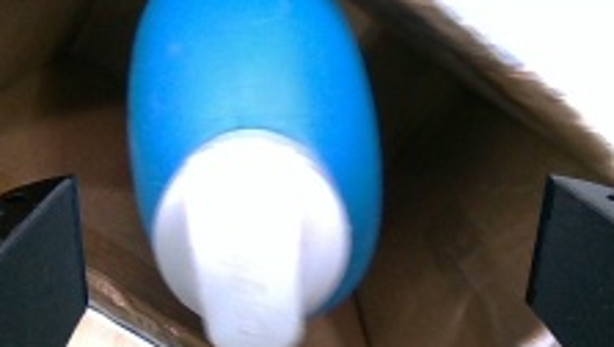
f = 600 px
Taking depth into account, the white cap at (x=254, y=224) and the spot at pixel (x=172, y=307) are 6 centimetres apart.
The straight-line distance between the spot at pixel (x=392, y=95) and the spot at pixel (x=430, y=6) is 17 centimetres.
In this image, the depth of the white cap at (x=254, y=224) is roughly 10 centimetres.
